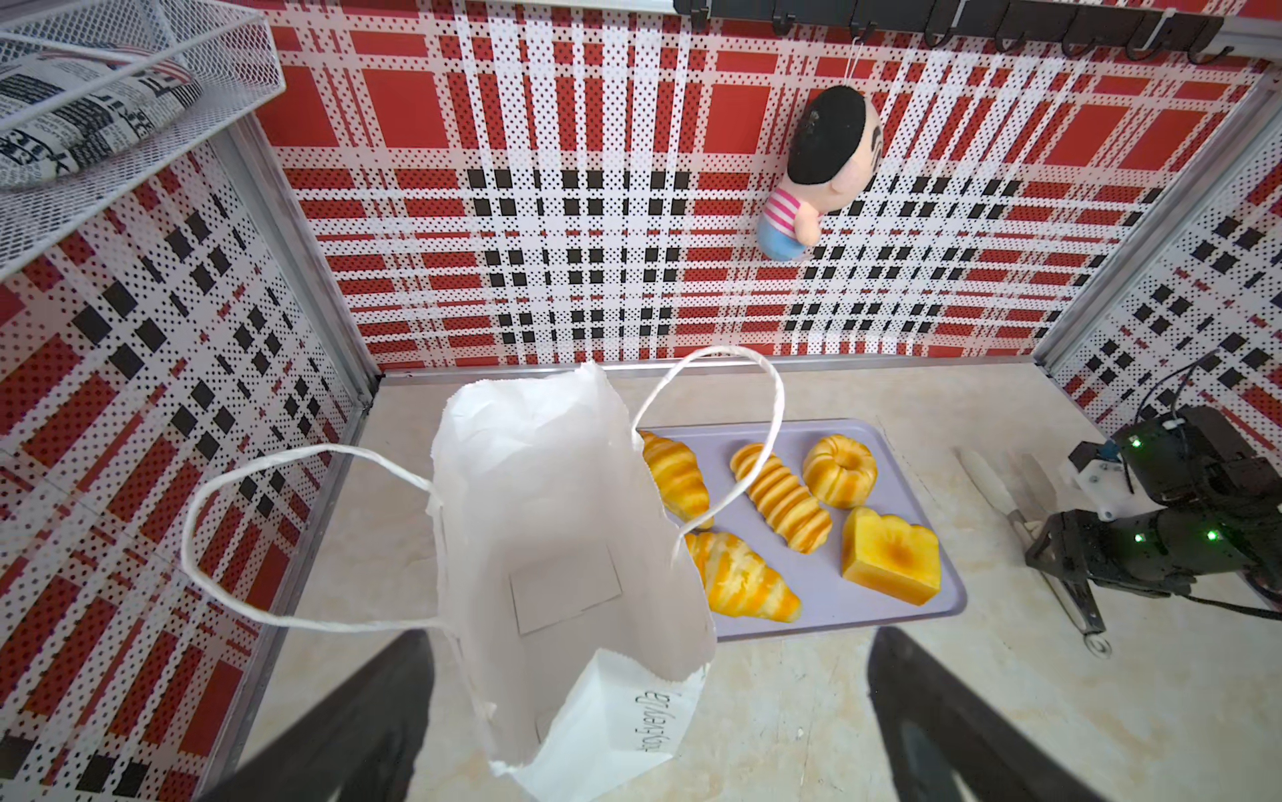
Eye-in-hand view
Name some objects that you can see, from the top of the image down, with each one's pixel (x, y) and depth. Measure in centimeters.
cartoon doll toy: [835, 152], 45.0 cm
striped croissant bread: [673, 466], 55.2 cm
striped croissant bread: [786, 505], 53.8 cm
yellow square bread: [889, 555], 48.8 cm
striped croissant bread: [738, 582], 46.3 cm
purple tray: [829, 601], 49.8 cm

